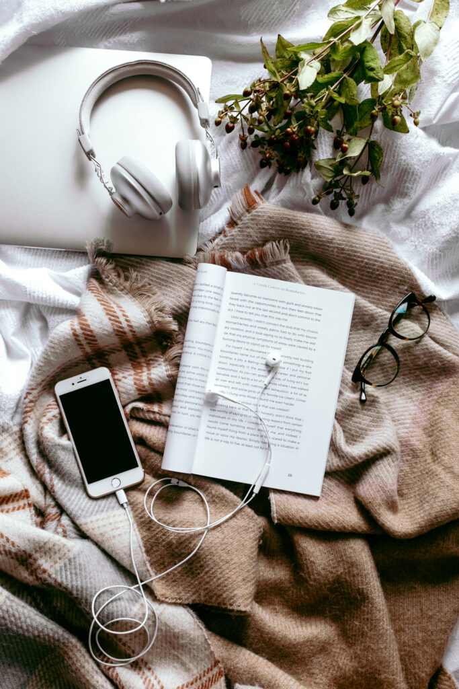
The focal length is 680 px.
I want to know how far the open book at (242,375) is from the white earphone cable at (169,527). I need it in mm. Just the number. 191
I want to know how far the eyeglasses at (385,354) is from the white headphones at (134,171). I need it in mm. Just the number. 353
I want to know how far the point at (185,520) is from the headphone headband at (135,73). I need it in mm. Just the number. 504
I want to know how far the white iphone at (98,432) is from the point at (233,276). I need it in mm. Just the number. 239
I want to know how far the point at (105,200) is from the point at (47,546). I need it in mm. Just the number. 387
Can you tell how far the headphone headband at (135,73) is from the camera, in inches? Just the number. 29.8
